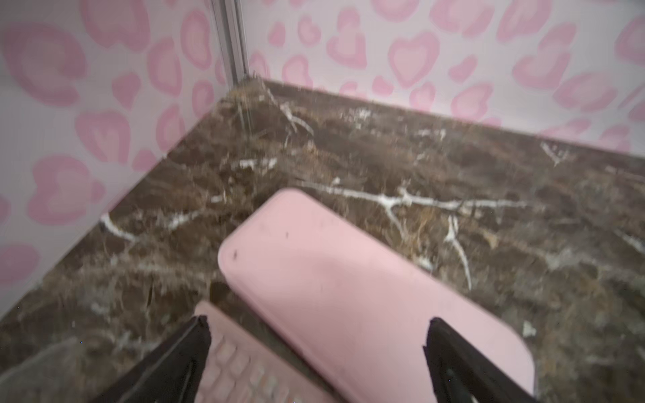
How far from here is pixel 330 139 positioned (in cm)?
30.5

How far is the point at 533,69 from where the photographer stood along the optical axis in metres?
0.327

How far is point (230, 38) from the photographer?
37.7cm

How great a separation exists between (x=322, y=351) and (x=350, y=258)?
5.8 centimetres

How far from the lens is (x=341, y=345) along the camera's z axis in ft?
0.434

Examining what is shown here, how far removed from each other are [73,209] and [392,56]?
0.450 meters

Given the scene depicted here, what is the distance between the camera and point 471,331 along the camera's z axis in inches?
5.53

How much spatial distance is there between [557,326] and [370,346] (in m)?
0.163

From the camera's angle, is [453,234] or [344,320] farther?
[453,234]

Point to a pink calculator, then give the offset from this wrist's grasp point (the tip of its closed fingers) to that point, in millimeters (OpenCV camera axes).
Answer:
(237,366), offset (-46, 40, 37)

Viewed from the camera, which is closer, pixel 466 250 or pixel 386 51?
pixel 466 250

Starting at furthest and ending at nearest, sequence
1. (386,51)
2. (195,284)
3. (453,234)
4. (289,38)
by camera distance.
1. (289,38)
2. (386,51)
3. (453,234)
4. (195,284)

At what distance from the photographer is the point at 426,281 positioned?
0.519ft

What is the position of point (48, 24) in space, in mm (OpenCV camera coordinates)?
(-217, -135, 183)

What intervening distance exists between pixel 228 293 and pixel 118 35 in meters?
0.272

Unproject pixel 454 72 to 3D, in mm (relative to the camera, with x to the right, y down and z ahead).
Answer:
(218, -188, 354)

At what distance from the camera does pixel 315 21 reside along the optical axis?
35.5 cm

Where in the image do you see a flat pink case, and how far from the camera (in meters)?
(348,296), 0.149 meters

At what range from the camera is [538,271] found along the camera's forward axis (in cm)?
20.5
